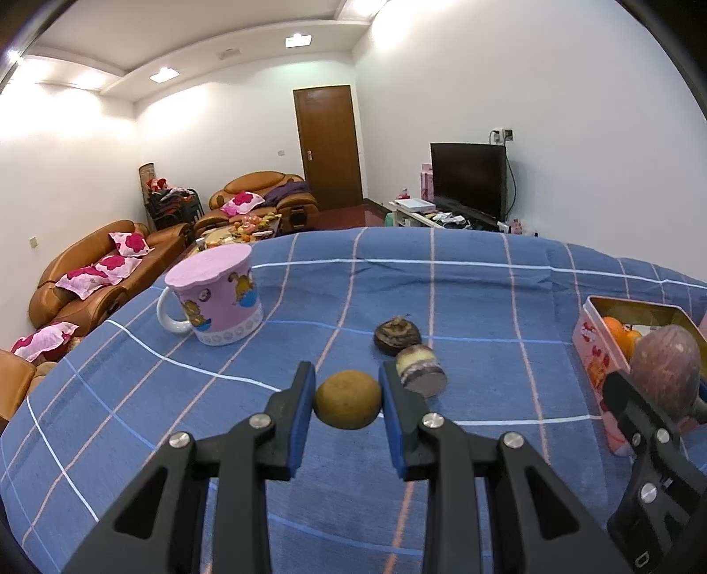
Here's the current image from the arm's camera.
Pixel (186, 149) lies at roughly 123.3 inches from the camera.
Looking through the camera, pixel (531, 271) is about 9.7 inches away.
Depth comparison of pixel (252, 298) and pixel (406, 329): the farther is pixel (252, 298).
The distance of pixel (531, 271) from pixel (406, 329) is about 6.5 inches.
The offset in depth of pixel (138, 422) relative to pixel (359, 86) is -117.9 inches.
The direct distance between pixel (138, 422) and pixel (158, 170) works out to 180.5 inches.
